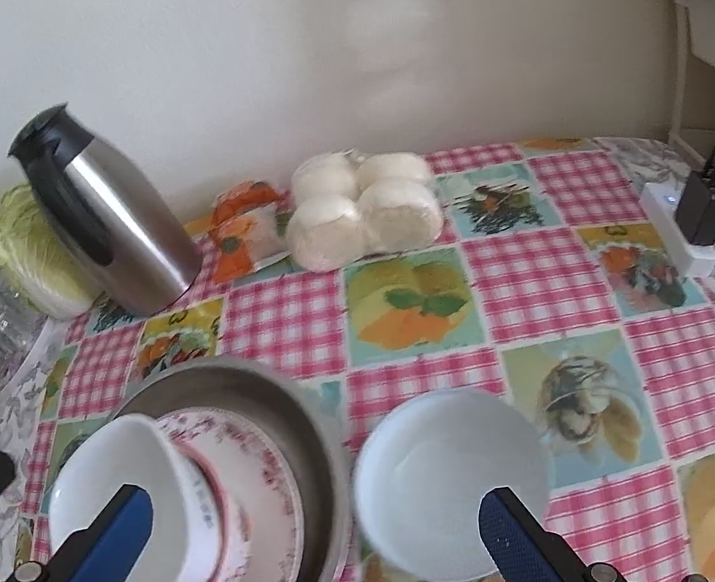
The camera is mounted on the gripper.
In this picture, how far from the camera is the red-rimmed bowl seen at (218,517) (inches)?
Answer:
Maybe 6.5 inches.
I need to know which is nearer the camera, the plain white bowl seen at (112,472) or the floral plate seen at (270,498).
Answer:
The plain white bowl sits closer.
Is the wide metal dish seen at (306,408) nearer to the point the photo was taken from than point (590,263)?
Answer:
yes
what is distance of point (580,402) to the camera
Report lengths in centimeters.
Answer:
About 25.7 centimeters from the camera.
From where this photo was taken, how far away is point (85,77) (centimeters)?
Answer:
That's 37.9 centimeters.
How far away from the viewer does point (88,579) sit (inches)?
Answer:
2.1 inches, roughly.
